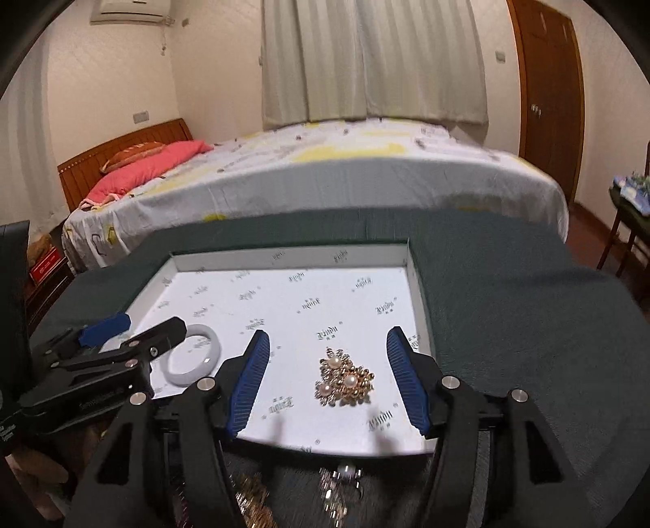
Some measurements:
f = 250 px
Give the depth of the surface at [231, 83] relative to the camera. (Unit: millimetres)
1471 millimetres
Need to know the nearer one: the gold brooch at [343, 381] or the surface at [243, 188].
The gold brooch at [343, 381]
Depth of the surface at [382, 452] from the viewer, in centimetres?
12.7 centimetres
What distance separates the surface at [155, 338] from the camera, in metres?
0.116 metres
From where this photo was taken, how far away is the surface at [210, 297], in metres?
0.272 metres
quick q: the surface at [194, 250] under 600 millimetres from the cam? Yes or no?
Yes
